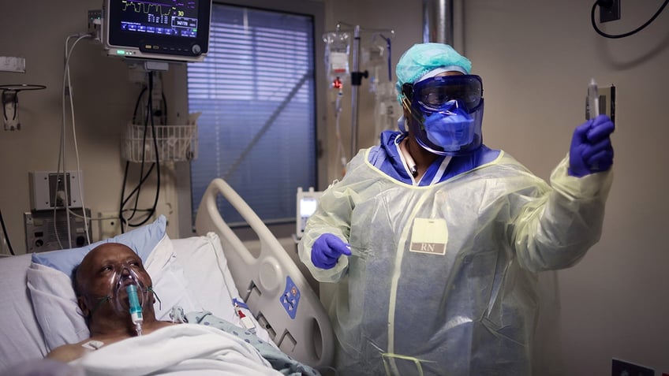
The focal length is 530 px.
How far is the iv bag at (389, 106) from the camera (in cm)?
270.5
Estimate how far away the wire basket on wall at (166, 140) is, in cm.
247.1
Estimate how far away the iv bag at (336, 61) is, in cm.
267.8
